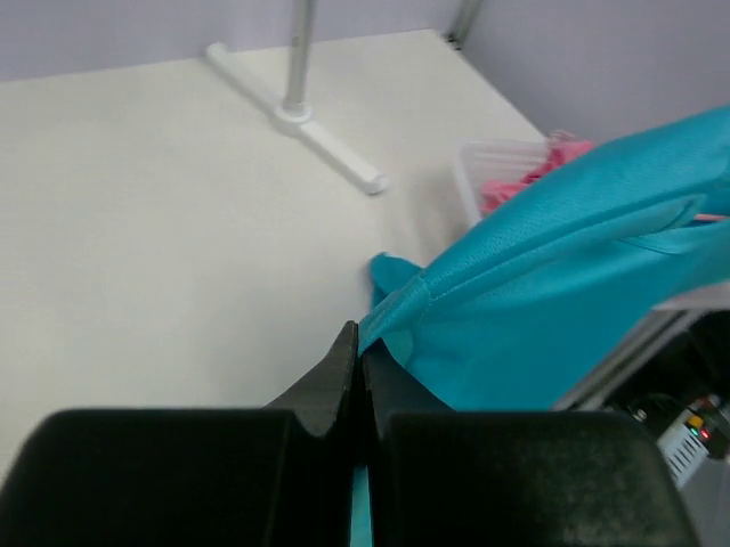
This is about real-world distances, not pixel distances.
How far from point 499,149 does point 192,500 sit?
25.00 inches

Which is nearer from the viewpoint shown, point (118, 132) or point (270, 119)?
point (118, 132)

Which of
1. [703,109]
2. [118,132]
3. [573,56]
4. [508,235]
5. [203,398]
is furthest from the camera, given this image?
[573,56]

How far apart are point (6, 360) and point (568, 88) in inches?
37.65

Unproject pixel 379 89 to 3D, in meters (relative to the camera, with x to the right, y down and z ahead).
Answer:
(0.022, -0.334, 0.784)

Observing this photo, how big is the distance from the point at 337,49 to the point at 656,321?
2.316 ft

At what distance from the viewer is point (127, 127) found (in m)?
0.597

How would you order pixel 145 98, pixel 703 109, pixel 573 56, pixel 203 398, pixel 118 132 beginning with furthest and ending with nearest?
pixel 573 56 → pixel 703 109 → pixel 145 98 → pixel 118 132 → pixel 203 398

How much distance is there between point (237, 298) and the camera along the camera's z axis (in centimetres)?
49.9

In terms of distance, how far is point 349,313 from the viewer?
0.523 meters

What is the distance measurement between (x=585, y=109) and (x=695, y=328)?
50.9 cm

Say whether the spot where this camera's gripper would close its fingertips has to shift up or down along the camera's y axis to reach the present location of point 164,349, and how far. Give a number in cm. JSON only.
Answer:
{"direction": "down", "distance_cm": 5.3}

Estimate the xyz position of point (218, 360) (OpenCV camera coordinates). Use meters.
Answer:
(-0.153, 0.085, 0.456)

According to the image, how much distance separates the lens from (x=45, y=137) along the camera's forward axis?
0.555 m

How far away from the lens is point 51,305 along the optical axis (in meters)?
0.445

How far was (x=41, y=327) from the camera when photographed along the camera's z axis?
431mm

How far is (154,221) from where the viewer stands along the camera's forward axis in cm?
52.7

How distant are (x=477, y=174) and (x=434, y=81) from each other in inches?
12.41

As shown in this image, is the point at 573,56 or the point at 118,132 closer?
the point at 118,132

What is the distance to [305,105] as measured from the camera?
658mm

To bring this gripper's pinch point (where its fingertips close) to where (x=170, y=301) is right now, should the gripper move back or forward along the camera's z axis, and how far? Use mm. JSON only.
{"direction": "forward", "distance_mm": 329}

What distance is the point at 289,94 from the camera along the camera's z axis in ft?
2.058

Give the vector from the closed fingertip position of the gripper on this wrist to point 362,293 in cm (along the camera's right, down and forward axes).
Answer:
(-0.4, 0.0, 39.4)

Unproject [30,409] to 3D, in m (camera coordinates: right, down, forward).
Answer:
(-0.300, 0.118, 0.392)

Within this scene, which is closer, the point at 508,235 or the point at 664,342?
the point at 508,235

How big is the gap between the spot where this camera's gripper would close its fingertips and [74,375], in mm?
389
